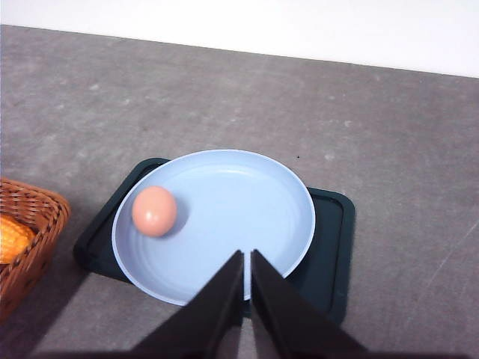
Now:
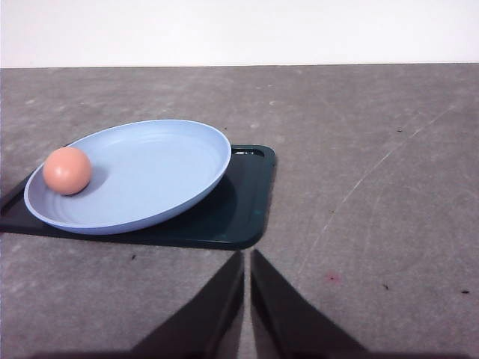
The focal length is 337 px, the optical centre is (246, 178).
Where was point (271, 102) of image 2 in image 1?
[346, 123]
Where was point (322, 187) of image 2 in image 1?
[404, 262]
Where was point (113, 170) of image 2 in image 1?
[193, 207]
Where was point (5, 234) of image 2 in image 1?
[93, 274]
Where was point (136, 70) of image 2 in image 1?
[199, 52]
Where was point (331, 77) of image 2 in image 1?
[413, 91]
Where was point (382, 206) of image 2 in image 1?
[468, 299]
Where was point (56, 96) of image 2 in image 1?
[120, 83]
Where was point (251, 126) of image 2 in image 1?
[326, 156]
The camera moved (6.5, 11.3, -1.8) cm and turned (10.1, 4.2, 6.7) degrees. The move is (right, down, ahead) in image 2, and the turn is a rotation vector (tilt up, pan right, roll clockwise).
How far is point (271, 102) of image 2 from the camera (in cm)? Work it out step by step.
Match in image 1: (346, 123)
Lens distortion: small
Corrected for the turn = (346, 123) rotated by (-10.1, -4.2, -6.7) degrees = (315, 174)
Disparity in y = 174 - 102 = 72 px
Pixels from centre = 174 - 178 = -4 px
Depth = (focal length * move down - pixels from centre * move ahead) / disparity = (337 * 11.3 - (-4) * (-1.8)) / 72 = (3808.1 - 7.2) / 72 = 3800.9 / 72 = 52.8 cm
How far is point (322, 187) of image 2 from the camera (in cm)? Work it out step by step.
Match in image 1: (404, 262)
Lens distortion: small
Corrected for the turn = (404, 262) rotated by (-10.1, -4.2, -6.7) degrees = (395, 306)
Disparity in y = 306 - 187 = 119 px
Pixels from centre = 306 - 178 = 128 px
Depth = (focal length * move down - pixels from centre * move ahead) / disparity = (337 * 11.3 - 128 * (-1.8)) / 119 = (3808.1 - (-230.4)) / 119 = 4038.5 / 119 = 33.9 cm
